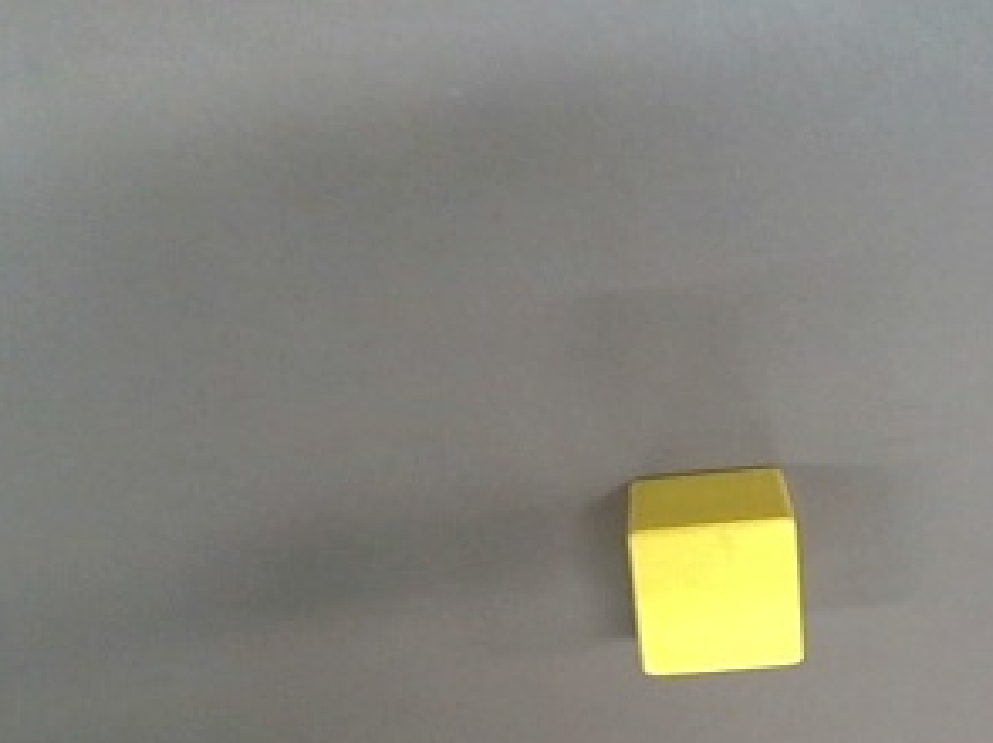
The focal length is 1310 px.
Operator: How wide is the small bright yellow cube, so I know how far to open the claw? Tell me briefly.
Robot: About 51 millimeters across.
Operator: Find the distance between the small bright yellow cube and the camera. Tell me briefly.
Robot: Maybe 389 millimeters.
